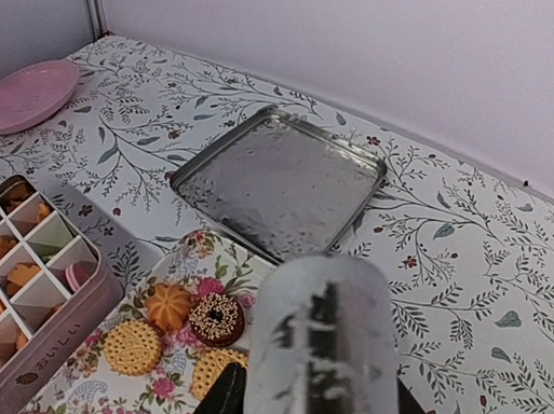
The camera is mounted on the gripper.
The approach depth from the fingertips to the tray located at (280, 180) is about 30.4 cm.
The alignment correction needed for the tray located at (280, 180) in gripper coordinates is 2.3 cm to the left and 7.6 cm down.
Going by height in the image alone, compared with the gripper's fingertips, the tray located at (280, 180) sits higher.
